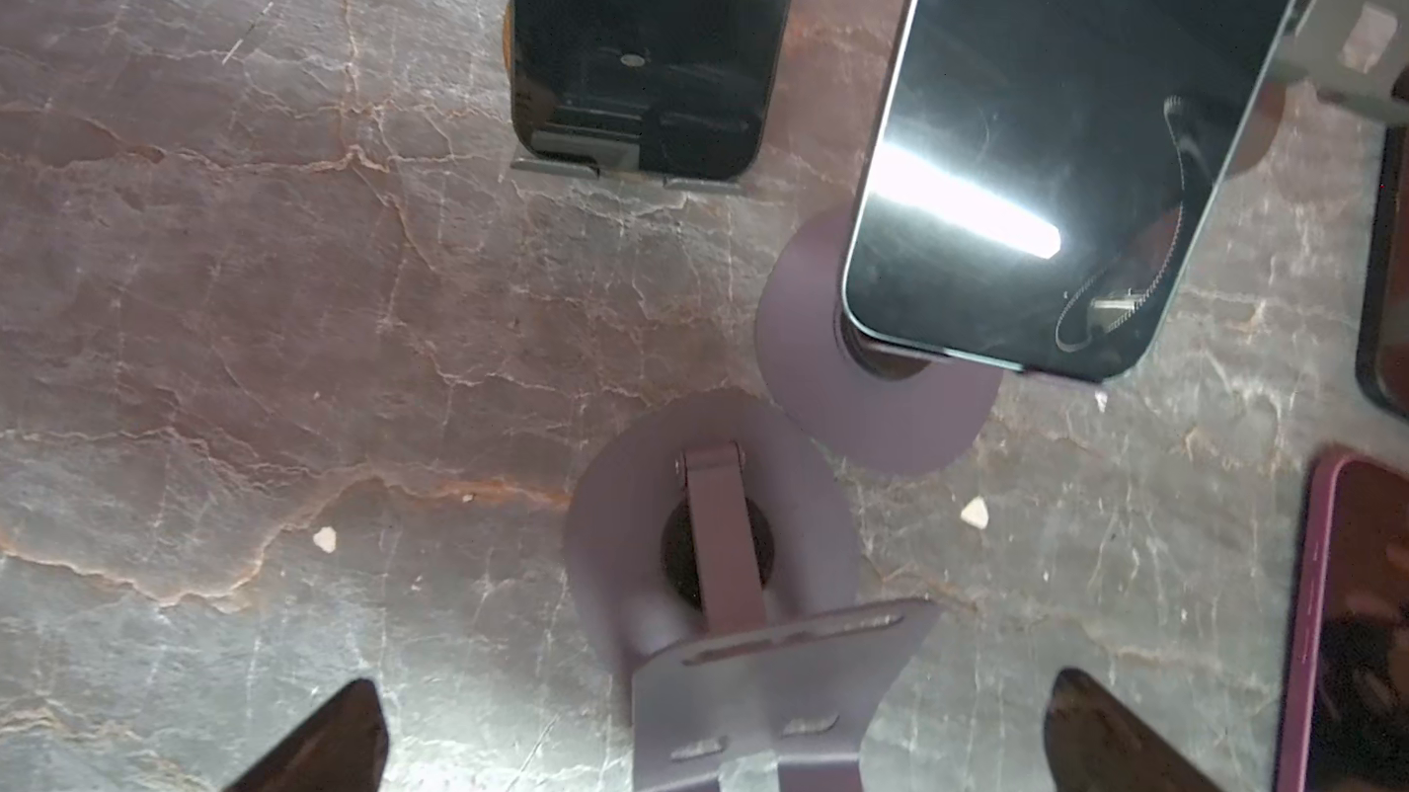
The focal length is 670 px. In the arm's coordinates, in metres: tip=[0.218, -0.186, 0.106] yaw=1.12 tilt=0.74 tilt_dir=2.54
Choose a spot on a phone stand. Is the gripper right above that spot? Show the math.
Phone stand: pixel (765, 671)
Where the gripper would land: (688, 676)
Offset right in the image ≈ 0.016 m
Offset up in the image ≈ -0.001 m
Image right, in the arm's axes = (cos(yaw), sin(yaw)) = (cos(1.12), sin(1.12)) = (0.436, 0.900)
Image up, in the arm's axes = (-sin(yaw), cos(yaw)) = (-0.900, 0.436)
Move = offset right × image right + offset up × image up = 0.016 × (0.436, 0.900) + (-0.001) × (-0.900, 0.436) = (0.008, 0.014) m
Goal = tip + move = (0.218, -0.186) + (0.008, 0.014) = (0.226, -0.172) m
Length of the move = √(0.008² + 0.014²) = 0.016 m
Lined up (within 0.02 m)? 0.016 < 0.02, so yes
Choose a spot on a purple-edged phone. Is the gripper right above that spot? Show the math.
Purple-edged phone: pixel (1397, 761)
Where the gripper would land: (688, 676)
Offset right in the image ≈ 0.225 m
Offset up in the image ≈ -0.042 m
Image right, in the arm's axes = (cos(yaw), sin(yaw)) = (cos(1.12), sin(1.12)) = (0.436, 0.900)
Image up, in the arm's axes = (-sin(yaw), cos(yaw)) = (-0.900, 0.436)
Move = offset right × image right + offset up × image up = 0.225 × (0.436, 0.900) + (-0.042) × (-0.900, 0.436) = (0.136, 0.184) m
Goal = tip + move = (0.218, -0.186) + (0.136, 0.184) = (0.354, -0.002) m
Length of the move = √(0.136² + 0.184²) = 0.229 m
Lined up (within 0.02 m)? 0.229 ≥ 0.02, so no
